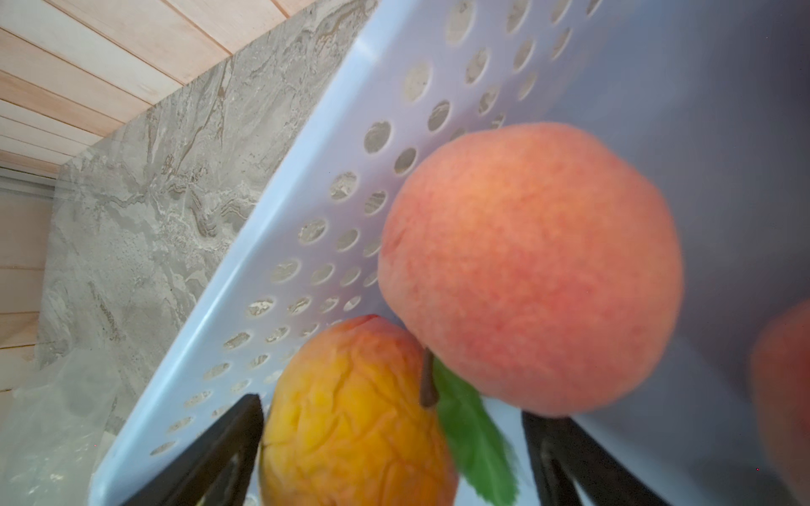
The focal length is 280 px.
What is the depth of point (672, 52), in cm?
9.0
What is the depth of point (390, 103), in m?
0.061
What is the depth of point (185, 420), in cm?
9.7
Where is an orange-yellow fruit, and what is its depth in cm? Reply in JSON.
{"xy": [352, 443], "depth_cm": 6.6}
